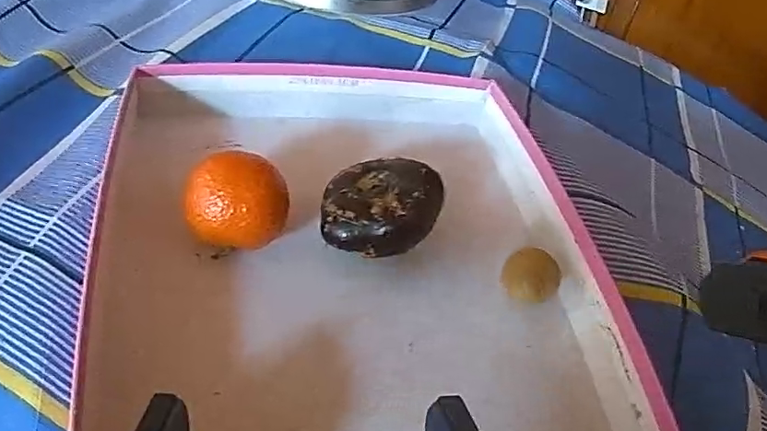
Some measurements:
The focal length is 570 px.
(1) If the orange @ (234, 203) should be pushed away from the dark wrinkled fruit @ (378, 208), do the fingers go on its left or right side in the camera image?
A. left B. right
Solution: B
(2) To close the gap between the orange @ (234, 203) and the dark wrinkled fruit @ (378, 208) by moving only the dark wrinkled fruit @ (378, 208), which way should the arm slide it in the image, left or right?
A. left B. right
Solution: A
